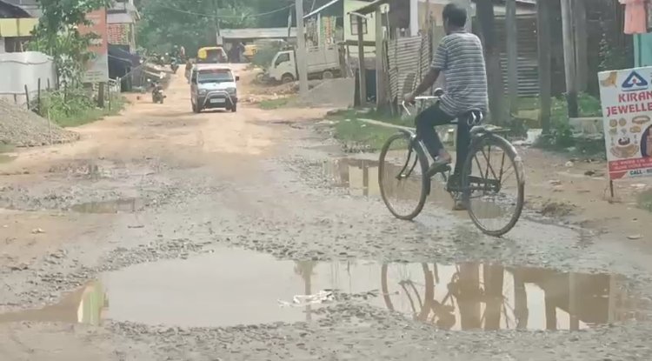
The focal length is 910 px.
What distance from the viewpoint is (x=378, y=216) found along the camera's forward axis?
29.2 ft

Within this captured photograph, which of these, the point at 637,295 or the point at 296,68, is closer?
the point at 637,295

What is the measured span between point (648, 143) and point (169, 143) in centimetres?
1192

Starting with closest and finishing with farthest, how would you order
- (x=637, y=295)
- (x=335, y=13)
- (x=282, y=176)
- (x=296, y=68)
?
(x=637, y=295)
(x=282, y=176)
(x=296, y=68)
(x=335, y=13)

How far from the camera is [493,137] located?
25.2 ft

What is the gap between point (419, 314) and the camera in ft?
18.2

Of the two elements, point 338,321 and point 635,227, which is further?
point 635,227

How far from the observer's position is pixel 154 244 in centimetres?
764

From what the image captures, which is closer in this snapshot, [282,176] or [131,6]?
[282,176]

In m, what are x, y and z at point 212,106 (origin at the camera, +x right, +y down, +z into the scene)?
(-4.11, -2.68, 32.84)

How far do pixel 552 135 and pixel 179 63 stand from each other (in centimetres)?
6222

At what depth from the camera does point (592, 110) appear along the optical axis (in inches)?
694

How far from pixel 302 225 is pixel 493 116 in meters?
8.06

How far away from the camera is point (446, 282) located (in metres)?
6.28

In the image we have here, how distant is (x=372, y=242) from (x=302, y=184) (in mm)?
3991

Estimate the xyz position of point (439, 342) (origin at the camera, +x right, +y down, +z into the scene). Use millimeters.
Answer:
(615, 876, 4906)

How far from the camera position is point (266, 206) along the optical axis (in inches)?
381

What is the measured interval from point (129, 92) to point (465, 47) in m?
43.3

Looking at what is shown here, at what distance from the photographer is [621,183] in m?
10.1

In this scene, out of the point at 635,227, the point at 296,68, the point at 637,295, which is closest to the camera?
the point at 637,295

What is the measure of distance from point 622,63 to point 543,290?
15194 mm

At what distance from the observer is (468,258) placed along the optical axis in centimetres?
685

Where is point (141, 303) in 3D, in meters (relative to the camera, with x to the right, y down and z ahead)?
(-1.20, 0.80, 5.90)
